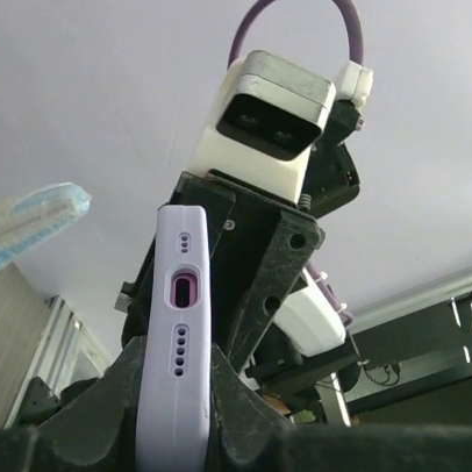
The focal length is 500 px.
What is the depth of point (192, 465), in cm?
8.2
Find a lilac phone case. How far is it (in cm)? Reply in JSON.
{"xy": [174, 392], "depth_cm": 9.0}
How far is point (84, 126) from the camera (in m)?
0.78
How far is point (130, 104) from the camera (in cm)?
76.7
